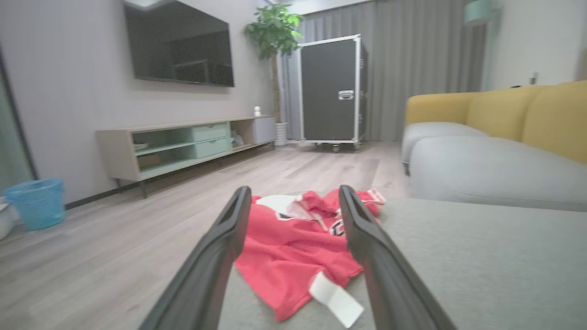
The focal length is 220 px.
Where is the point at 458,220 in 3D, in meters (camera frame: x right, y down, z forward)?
(0.282, 0.077, 0.376)

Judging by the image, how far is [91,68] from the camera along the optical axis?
1.490 meters

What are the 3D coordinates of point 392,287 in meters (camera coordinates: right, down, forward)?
(0.027, 0.031, 0.061)

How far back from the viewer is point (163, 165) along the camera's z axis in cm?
180.7

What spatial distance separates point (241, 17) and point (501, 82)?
3109 millimetres

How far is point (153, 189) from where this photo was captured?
1790 millimetres

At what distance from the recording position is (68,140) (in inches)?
56.06

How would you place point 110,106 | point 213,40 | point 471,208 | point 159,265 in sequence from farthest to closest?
point 213,40, point 110,106, point 159,265, point 471,208

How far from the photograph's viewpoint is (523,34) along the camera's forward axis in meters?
1.893

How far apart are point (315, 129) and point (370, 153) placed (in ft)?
2.407

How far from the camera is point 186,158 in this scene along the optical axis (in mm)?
2024

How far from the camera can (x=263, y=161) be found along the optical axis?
2.572m

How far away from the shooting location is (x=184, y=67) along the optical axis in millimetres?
2051

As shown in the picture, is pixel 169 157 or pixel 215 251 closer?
pixel 215 251

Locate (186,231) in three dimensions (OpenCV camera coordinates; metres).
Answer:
(-0.552, 0.294, 1.156)

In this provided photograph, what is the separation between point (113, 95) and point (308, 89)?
75.47 inches

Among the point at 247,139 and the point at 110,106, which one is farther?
the point at 247,139

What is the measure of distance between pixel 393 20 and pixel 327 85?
1.624 meters

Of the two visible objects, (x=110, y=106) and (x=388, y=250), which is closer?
(x=388, y=250)

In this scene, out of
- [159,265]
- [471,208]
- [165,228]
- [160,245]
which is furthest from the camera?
[165,228]

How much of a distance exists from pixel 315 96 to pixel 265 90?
3.590ft

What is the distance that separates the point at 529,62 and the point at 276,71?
276.3 cm

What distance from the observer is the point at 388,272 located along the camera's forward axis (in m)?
0.065
